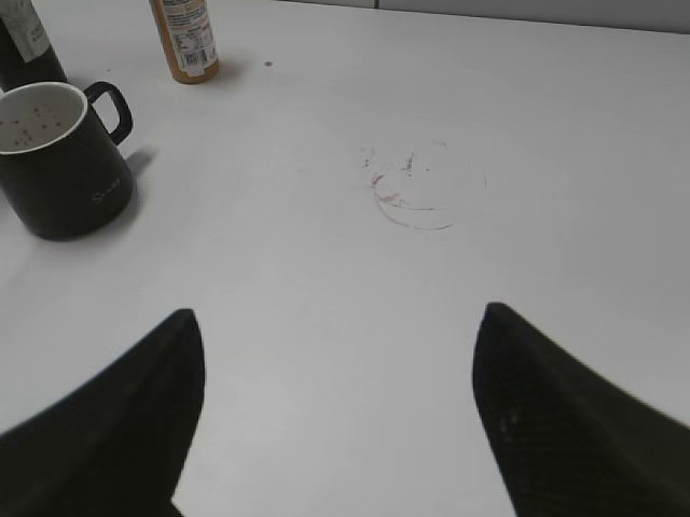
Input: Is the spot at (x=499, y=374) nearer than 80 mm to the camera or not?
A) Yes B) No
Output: B)
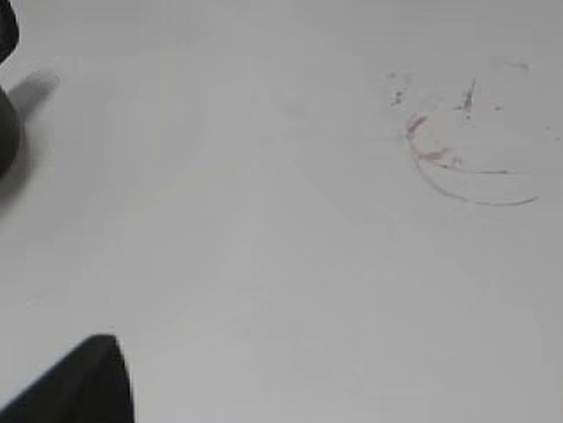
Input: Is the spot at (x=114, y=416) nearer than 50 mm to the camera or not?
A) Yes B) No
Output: B)
